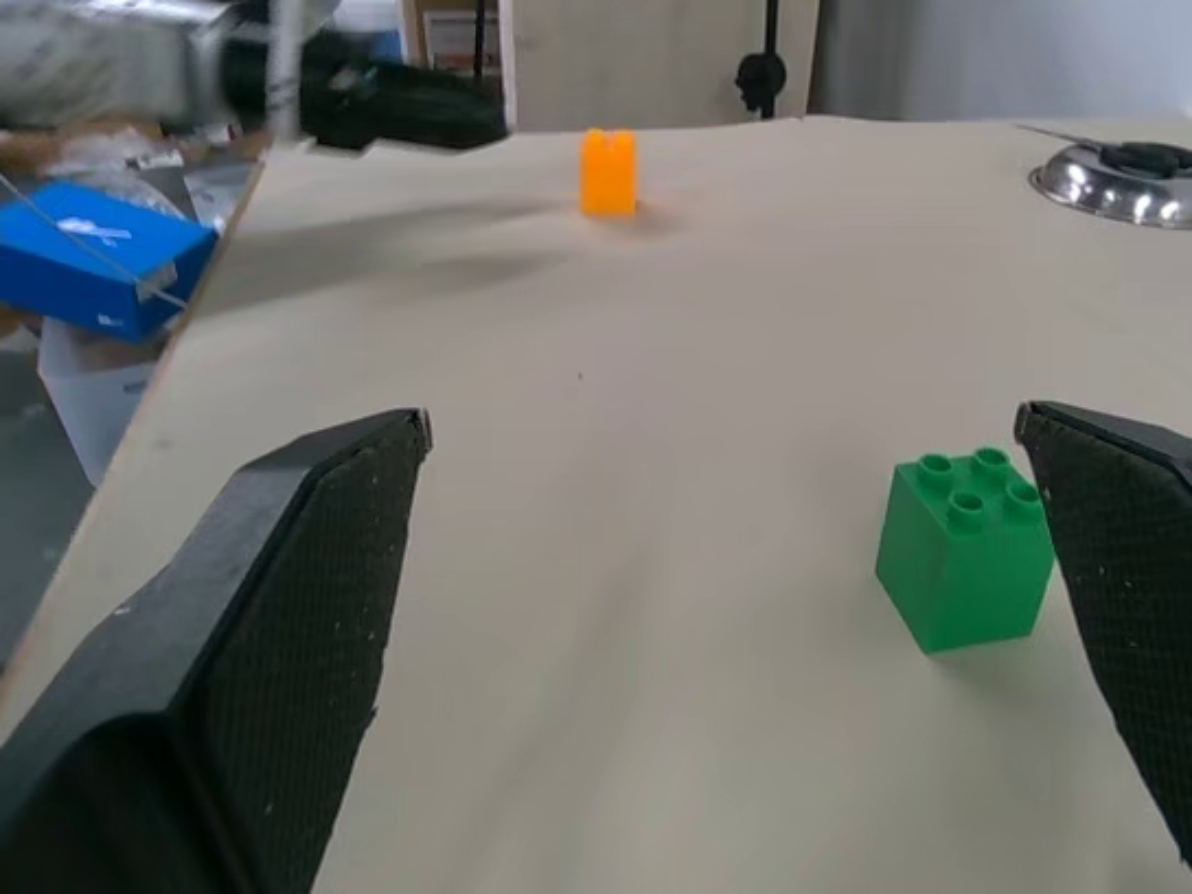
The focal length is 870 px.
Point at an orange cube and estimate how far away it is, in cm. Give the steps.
Pixel: (608, 172)
Opposite edges: (609, 132), (609, 215)
Apparent size = 215 - 132 = 83 px
Physical size: about 4.7 cm
Depth = focal length * physical size / apparent size = 870 * 4.7 / 83 = 49.3 cm
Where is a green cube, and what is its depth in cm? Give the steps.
Pixel: (965, 551)
Opposite edges: (944, 455), (980, 643)
Apparent size = sqrt((980 - 944)^2 + (643 - 455)^2) = 191 px
Physical size: about 5.1 cm
Depth = focal length * physical size / apparent size = 870 * 5.1 / 191 = 23.2 cm
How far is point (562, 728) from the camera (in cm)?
20.1
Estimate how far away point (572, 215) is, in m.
0.51
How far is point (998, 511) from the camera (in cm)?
21.6
